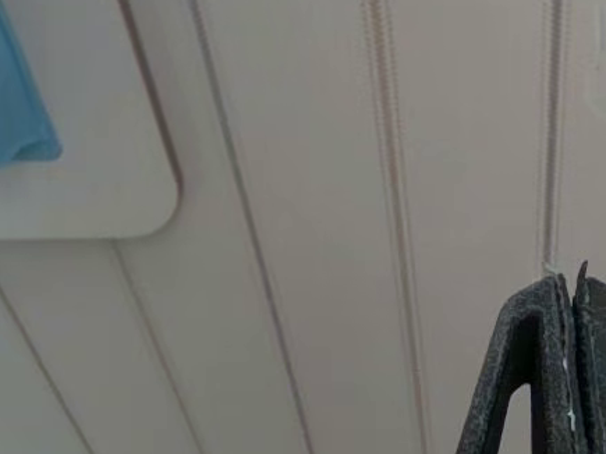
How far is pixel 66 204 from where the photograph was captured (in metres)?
0.79

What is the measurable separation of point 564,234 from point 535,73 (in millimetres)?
153

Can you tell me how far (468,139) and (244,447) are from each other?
46.6 centimetres

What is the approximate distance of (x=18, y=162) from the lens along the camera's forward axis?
0.77 metres

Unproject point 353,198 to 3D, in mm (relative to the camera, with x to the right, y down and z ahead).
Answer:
(42, -22, 753)

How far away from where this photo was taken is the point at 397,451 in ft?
3.17

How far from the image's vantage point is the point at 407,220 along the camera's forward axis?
76.0 centimetres

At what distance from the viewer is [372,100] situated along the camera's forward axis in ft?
2.27

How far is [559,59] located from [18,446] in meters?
0.72

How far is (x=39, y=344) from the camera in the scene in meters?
0.93

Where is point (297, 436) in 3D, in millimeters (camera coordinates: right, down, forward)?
(-5, 221, 976)

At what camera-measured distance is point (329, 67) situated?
67.9cm

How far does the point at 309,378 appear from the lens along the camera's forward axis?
2.982 ft

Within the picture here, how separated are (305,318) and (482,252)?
181 mm

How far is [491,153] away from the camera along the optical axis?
2.300ft

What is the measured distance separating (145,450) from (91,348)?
163mm

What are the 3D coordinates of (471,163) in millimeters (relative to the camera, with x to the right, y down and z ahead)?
(130, -49, 710)
